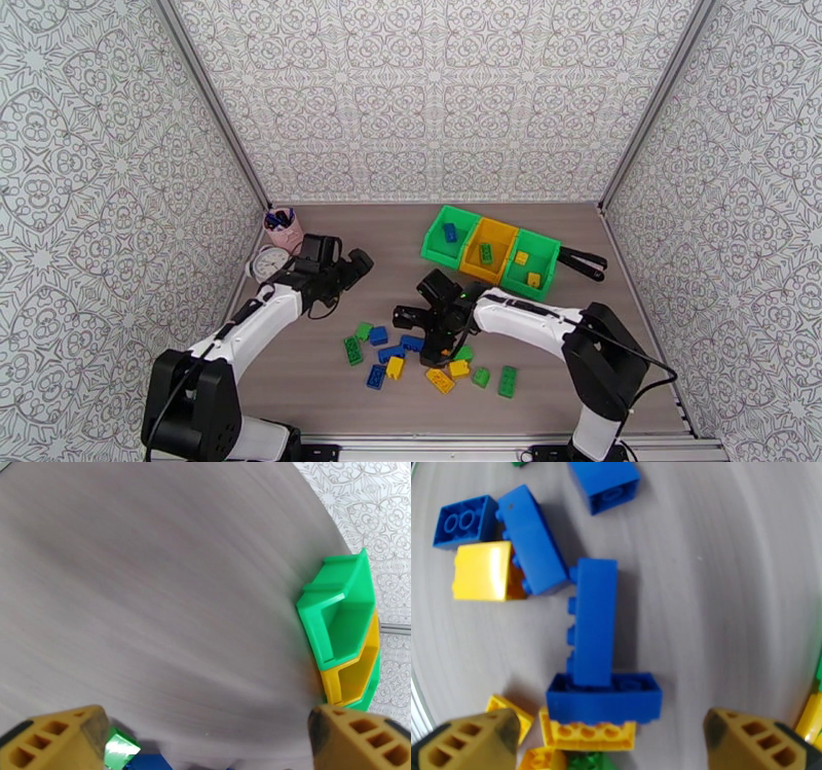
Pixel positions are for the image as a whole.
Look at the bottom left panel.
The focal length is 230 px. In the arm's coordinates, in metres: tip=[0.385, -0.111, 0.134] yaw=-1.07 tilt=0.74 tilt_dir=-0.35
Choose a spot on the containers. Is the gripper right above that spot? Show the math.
Containers: at (339, 616)
Where the gripper would land: (126, 664)
Offset right in the image ≈ 0.373 m
Offset up in the image ≈ 0.033 m
Image right, in the arm's axes = (cos(yaw), sin(yaw)) = (cos(-1.07), sin(-1.07)) = (0.480, -0.877)
Image up, in the arm's axes = (-sin(yaw), cos(yaw)) = (0.877, 0.480)
Move = offset right * image right + offset up * image up = 0.373 * (0.480, -0.877) + 0.033 * (0.877, 0.480) = (0.208, -0.311) m
Goal = tip + move = (0.385, -0.111) + (0.208, -0.311) = (0.593, -0.422) m
Distance to move = sqrt(0.208^2 + (-0.311)^2) = 0.374 m
Lined up (within 0.02 m)? 0.374 >= 0.02, so no
